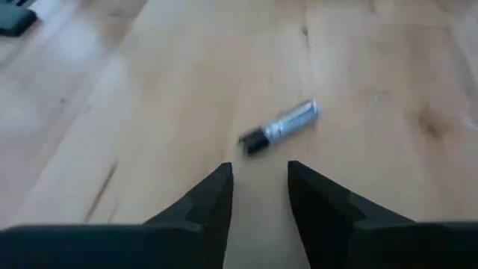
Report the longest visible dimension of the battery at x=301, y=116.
1.6 in
